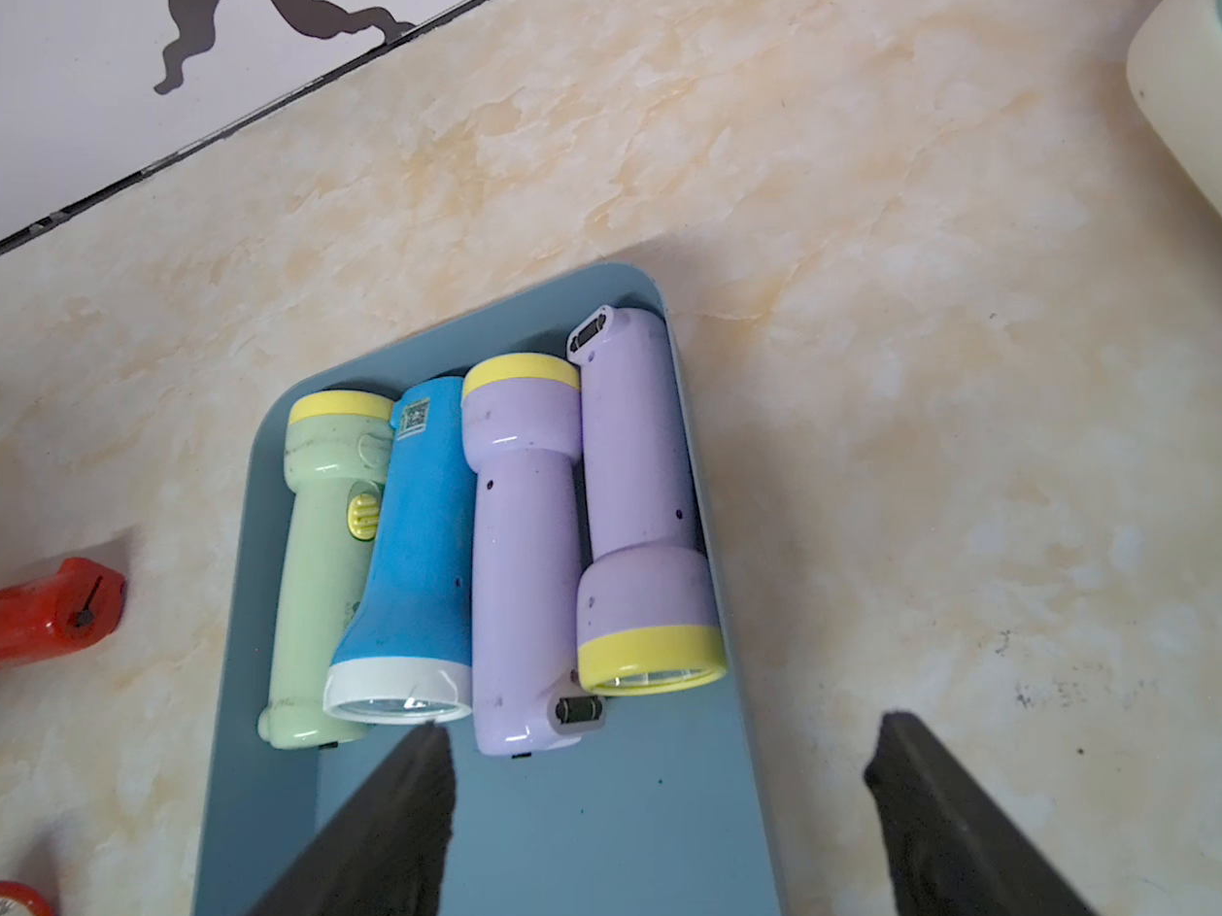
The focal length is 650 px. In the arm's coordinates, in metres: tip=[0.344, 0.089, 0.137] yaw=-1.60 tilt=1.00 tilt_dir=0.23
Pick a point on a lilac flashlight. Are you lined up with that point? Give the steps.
Lilac flashlight: pixel (522, 406)
Going straight down, the gripper lands at: (817, 766)
Error right in the image ≈ -0.083 m
Error up in the image ≈ 0.104 m
Image right, in the arm's axes = (cos(yaw), sin(yaw)) = (cos(-1.60), sin(-1.60)) = (-0.029, -1.000)
Image up, in the arm's axes = (-sin(yaw), cos(yaw)) = (1.000, -0.029)
Move = error right × image right + error up × image up = -0.083 × (-0.029, -1.000) + 0.104 × (1.000, -0.029) = (0.106, 0.080) m
Goal = tip + move = (0.344, 0.089) + (0.106, 0.080) = (0.450, 0.169) m
Length of the move = √(0.106² + 0.080²) = 0.133 m
Lined up (within 0.02 m)? 0.133 ≥ 0.02, so no
